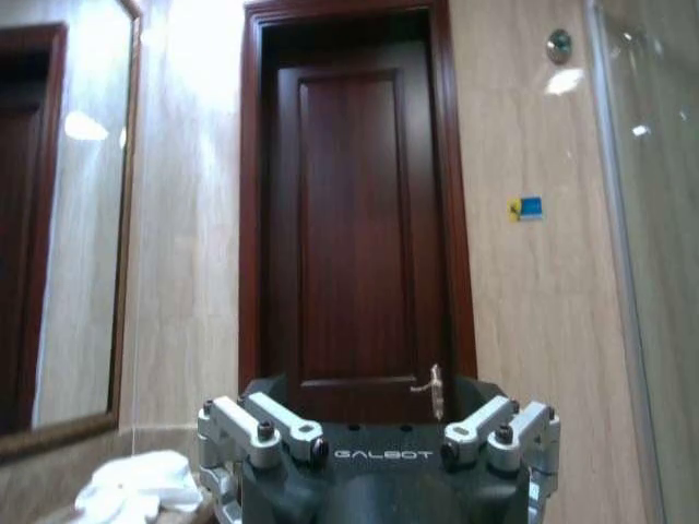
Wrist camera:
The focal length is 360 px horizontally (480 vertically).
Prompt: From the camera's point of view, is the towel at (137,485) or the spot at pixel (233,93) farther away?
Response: the spot at pixel (233,93)

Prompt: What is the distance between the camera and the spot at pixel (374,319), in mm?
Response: 1272 mm

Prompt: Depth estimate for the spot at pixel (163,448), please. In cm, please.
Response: 114.0 cm

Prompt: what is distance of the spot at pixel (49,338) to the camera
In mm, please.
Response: 1202 mm

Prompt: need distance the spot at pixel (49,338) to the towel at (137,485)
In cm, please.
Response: 62.8 cm

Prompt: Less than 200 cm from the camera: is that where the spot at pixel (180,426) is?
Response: yes

